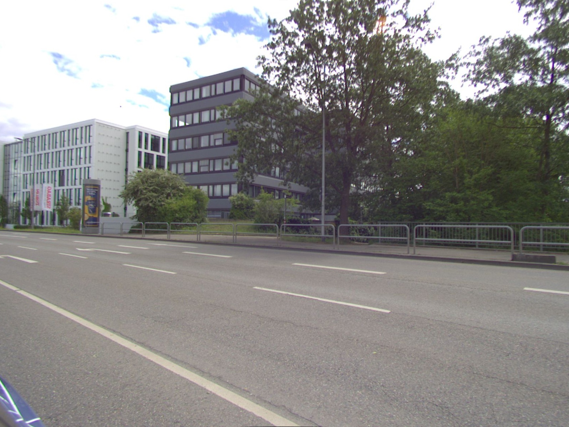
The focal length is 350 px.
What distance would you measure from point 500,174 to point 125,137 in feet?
206

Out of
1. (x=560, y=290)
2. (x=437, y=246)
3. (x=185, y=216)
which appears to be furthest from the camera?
(x=185, y=216)

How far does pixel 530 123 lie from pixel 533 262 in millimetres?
12024

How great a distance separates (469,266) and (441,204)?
8450 millimetres

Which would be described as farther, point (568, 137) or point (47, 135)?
point (47, 135)

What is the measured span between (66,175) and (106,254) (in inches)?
2357

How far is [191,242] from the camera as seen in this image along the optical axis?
20286mm

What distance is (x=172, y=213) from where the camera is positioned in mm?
28527

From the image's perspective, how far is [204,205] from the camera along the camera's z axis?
32040 millimetres

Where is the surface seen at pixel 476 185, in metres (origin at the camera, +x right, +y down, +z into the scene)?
(9.82, -1.39, 18.15)

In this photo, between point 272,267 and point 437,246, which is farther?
point 437,246

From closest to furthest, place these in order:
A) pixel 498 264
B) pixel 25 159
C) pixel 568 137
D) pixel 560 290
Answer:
pixel 560 290 < pixel 498 264 < pixel 568 137 < pixel 25 159

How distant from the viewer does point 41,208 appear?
182ft

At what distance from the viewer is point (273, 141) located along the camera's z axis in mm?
20231

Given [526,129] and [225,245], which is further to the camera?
[526,129]

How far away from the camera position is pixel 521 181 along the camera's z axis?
58.3 ft

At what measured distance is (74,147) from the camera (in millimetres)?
63573

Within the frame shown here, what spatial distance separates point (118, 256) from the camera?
1379cm

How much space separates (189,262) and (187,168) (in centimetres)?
4520

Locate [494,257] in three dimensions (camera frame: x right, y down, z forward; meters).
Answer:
(6.65, 1.37, 11.24)

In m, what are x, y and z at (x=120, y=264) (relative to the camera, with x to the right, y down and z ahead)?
(-5.19, 1.59, 11.26)

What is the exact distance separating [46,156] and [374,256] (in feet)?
249

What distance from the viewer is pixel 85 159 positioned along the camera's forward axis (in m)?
62.1
